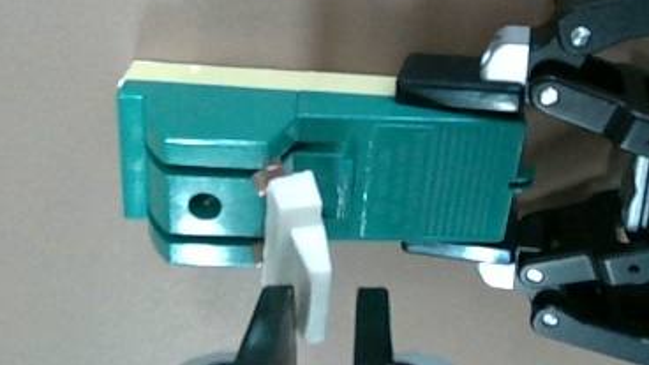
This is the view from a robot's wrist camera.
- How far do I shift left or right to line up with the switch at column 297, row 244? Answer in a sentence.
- It comes to 0.6cm left.
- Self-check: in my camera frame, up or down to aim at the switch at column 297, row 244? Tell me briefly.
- Needs to go up.
